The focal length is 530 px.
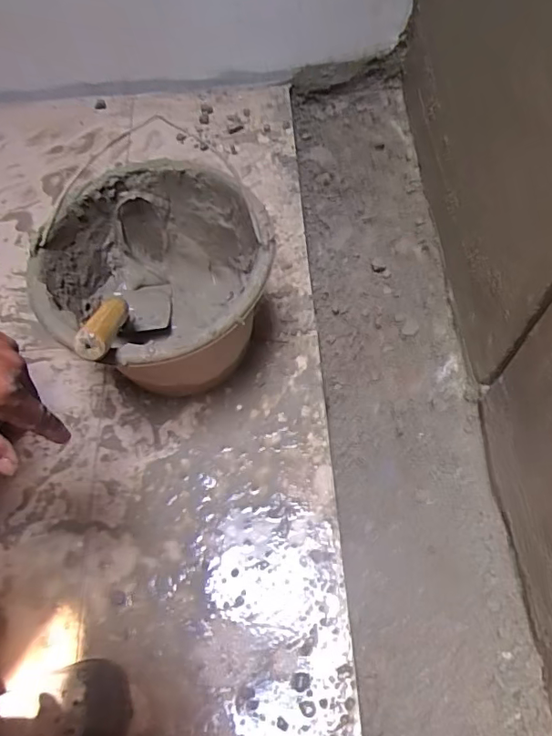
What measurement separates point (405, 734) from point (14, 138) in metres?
1.082

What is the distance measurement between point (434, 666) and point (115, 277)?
0.616m

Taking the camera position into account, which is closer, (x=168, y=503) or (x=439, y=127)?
(x=168, y=503)

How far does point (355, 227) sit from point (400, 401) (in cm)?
33.7

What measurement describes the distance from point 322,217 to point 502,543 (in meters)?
0.584

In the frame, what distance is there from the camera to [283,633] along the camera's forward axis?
0.577 meters

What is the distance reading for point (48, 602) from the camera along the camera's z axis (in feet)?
1.994

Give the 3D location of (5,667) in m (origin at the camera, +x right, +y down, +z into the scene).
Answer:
(-0.287, 0.317, 0.566)

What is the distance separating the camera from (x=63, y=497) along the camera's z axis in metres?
0.661

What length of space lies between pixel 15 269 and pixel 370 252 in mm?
569

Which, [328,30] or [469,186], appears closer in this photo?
[469,186]

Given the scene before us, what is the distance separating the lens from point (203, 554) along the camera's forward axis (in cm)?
62.4

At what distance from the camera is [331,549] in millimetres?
618

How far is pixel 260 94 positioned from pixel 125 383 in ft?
1.940

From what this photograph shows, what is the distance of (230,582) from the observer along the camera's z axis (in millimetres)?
604

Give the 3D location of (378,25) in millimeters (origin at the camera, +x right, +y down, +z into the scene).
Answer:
(184, -616, 958)

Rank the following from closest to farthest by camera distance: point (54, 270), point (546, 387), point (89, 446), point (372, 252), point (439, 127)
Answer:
point (546, 387), point (54, 270), point (89, 446), point (439, 127), point (372, 252)

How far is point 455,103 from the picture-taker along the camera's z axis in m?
0.751

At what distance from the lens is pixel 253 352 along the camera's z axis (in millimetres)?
745

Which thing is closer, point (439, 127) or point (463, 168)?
point (463, 168)

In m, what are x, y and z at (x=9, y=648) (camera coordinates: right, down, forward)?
(-0.290, 0.305, 0.580)

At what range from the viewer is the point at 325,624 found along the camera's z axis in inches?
22.86

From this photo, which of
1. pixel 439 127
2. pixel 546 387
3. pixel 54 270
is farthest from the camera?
pixel 439 127
